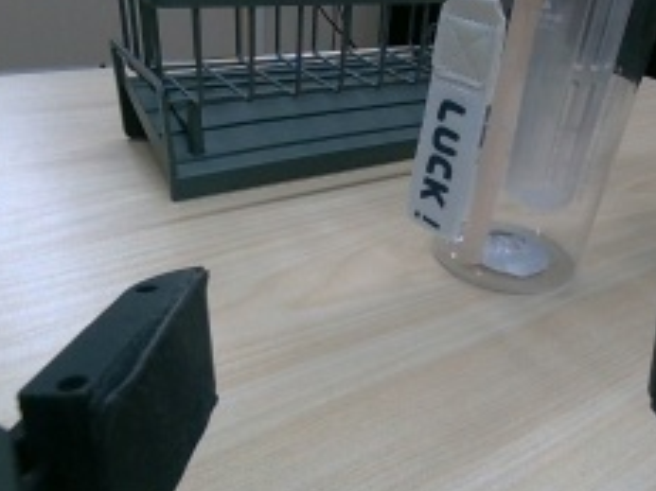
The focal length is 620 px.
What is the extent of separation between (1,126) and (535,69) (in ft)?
1.08

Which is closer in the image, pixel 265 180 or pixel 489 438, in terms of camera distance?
pixel 489 438

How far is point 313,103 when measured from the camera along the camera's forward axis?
0.40m

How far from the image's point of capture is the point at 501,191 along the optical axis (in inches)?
10.38

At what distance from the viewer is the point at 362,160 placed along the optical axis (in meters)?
0.38

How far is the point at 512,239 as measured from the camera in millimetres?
266

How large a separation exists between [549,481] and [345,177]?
22.4 cm

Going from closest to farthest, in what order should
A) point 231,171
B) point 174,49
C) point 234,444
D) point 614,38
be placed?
point 234,444 < point 614,38 < point 231,171 < point 174,49

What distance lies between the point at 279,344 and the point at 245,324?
1.8cm

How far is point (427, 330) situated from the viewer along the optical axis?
0.813 ft

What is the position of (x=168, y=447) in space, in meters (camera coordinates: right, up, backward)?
(-0.020, -0.025, -0.079)

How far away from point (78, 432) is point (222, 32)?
173.6cm

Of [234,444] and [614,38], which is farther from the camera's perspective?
[614,38]

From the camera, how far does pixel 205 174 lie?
33.1cm

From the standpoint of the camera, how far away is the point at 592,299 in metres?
0.27

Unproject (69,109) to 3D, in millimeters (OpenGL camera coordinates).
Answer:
(-173, 92, -435)

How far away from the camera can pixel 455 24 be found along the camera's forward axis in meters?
0.23

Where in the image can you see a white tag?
[458, 114]
